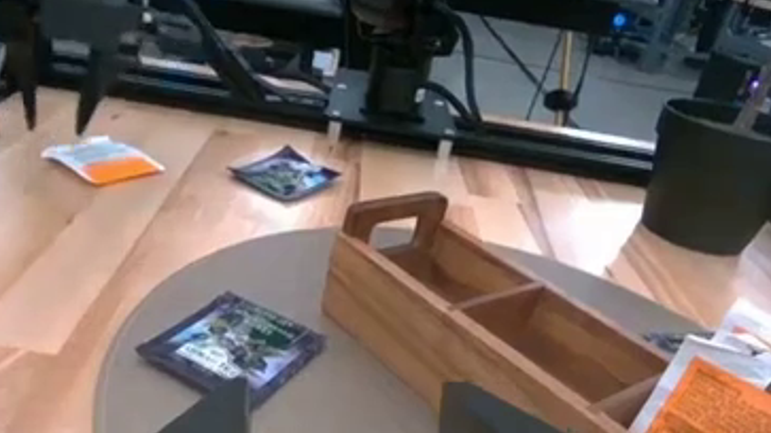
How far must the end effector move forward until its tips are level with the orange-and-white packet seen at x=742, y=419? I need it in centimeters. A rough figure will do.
12
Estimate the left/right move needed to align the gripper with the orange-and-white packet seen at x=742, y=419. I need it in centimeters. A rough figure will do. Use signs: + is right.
+15
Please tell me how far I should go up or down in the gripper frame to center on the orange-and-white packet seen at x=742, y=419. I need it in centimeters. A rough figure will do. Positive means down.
+7
